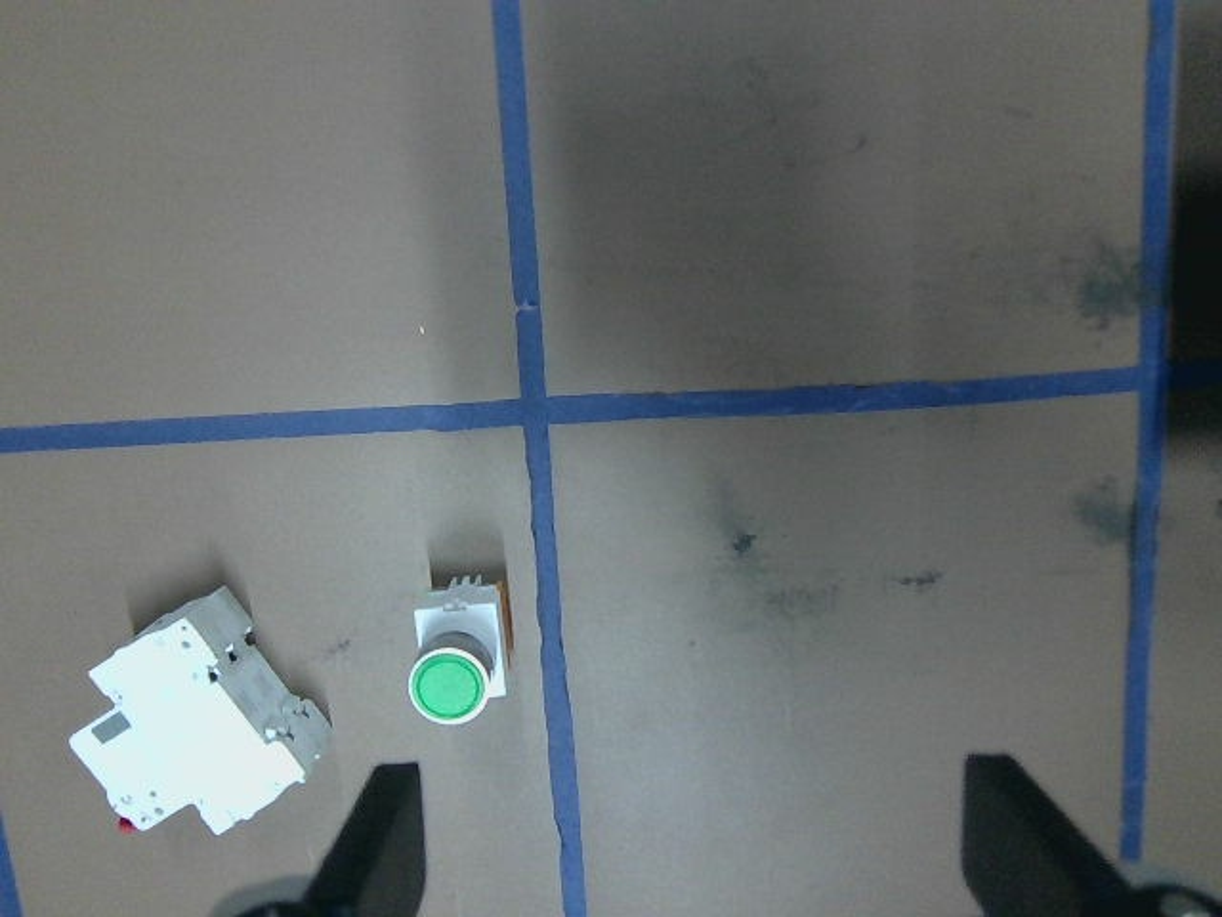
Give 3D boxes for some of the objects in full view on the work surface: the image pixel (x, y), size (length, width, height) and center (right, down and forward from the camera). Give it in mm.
white circuit breaker: [199, 717]; [77, 69, 38]; [-158, 99, 340] mm

